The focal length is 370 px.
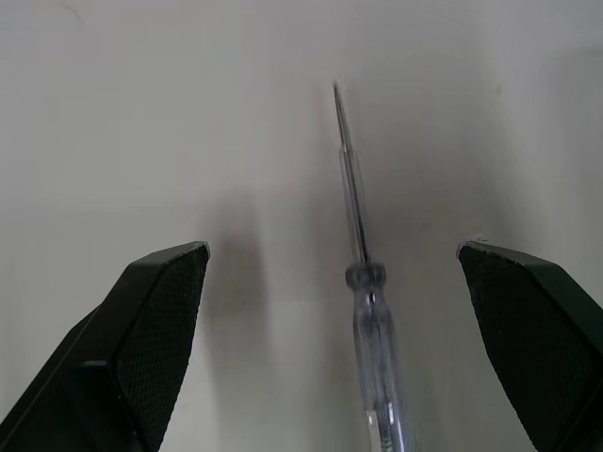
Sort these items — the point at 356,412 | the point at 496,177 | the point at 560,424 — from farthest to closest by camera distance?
the point at 496,177 > the point at 356,412 > the point at 560,424

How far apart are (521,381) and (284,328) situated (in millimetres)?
63

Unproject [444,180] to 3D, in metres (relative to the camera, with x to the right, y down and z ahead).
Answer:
(0.048, -0.016, 0.126)

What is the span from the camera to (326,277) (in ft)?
0.381

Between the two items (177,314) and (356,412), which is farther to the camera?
(356,412)

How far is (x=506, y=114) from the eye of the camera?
0.134 m

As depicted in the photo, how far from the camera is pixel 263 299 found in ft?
0.373

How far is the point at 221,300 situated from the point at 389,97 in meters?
0.089

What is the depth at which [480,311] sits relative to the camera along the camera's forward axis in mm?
90

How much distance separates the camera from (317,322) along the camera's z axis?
4.46 inches

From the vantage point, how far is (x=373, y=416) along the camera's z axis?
0.108 metres

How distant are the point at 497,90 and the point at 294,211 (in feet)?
0.290

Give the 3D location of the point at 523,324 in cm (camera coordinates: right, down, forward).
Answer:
(4.3, 1.9, 7.3)

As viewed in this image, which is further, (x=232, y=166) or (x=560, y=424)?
(x=232, y=166)

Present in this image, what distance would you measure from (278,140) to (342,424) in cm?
9.0

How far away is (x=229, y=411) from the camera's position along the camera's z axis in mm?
106

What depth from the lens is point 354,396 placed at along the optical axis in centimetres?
10.9
